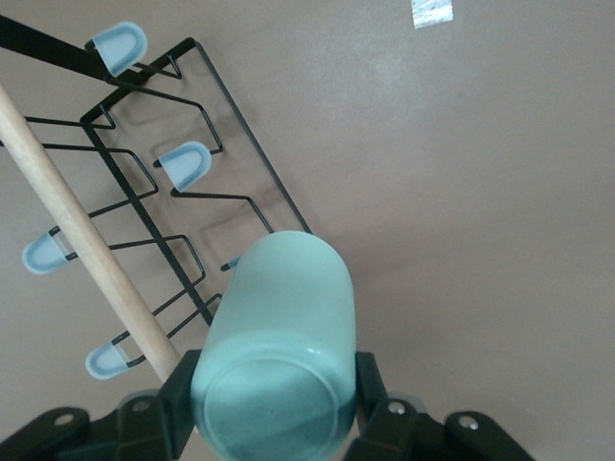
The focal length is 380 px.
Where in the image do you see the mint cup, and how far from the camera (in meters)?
(280, 349), 0.116 meters

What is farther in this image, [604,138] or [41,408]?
[41,408]

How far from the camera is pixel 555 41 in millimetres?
293

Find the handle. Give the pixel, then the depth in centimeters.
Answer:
(80, 231), 16.6 centimeters

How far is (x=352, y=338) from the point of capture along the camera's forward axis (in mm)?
142

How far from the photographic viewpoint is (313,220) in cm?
34.5

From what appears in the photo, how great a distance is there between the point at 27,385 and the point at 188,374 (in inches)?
16.47

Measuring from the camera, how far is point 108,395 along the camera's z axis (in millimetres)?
413

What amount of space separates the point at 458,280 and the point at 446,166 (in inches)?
4.00

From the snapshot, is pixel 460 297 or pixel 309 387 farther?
pixel 460 297

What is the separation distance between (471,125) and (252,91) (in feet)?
0.615

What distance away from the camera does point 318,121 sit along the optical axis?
0.328m

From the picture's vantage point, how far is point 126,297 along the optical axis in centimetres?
17.0

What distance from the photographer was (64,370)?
41.4 centimetres

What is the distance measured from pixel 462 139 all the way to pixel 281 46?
0.170m

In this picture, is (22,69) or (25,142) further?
(22,69)

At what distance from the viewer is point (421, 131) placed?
12.53 inches

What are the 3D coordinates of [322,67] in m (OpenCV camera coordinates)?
(0.012, -0.137, 0.319)

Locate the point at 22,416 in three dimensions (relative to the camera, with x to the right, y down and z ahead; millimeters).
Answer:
(-329, 214, 434)
